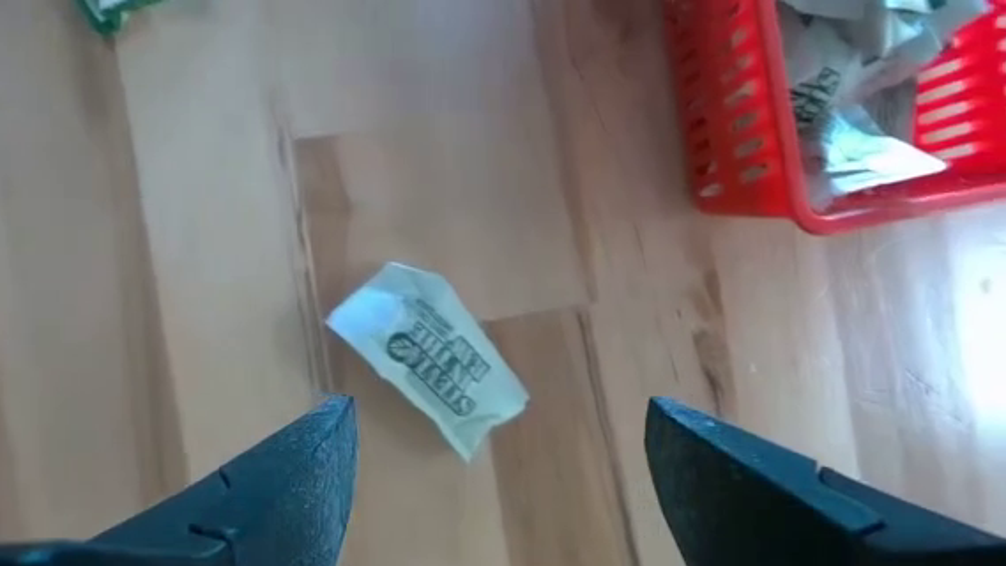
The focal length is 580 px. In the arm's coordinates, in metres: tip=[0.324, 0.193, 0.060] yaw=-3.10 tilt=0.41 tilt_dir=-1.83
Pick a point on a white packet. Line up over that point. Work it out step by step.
White packet: at (403, 324)
Spot straight below the gripper: (461, 391)
Error right in the image ~ -0.017 m
Error up in the image ~ 0.020 m
Image right, in the arm's axes = (cos(yaw), sin(yaw)) = (cos(-3.10), sin(-3.10)) = (-0.999, -0.042)
Image up, in the arm's axes = (-sin(yaw), cos(yaw)) = (0.042, -0.999)
Move = error right * image right + error up * image up = -0.017 * (-0.999, -0.042) + 0.020 * (0.042, -0.999) = (0.018, -0.019) m
New position = tip + move = (0.324, 0.193) + (0.018, -0.019) = (0.342, 0.174) m
Distance to move = sqrt(0.018**2 + (-0.019)**2) = 0.026 m
Lined up already (within 0.02 m)? 0.026 >= 0.02, so no
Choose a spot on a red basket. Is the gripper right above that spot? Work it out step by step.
Red basket: at (725, 50)
Spot straight below the gripper: (461, 391)
Error right in the image ~ 0.071 m
Error up in the image ~ 0.096 m
Image right, in the arm's axes = (cos(yaw), sin(yaw)) = (cos(-3.10), sin(-3.10)) = (-0.999, -0.042)
Image up, in the arm's axes = (-sin(yaw), cos(yaw)) = (0.042, -0.999)
Move = error right * image right + error up * image up = 0.071 * (-0.999, -0.042) + 0.096 * (0.042, -0.999) = (-0.067, -0.099) m
New position = tip + move = (0.324, 0.193) + (-0.067, -0.099) = (0.257, 0.094) m
Distance to move = sqrt((-0.067)**2 + (-0.099)**2) = 0.120 m
Lined up (within 0.02 m)? 0.120 >= 0.02, so no
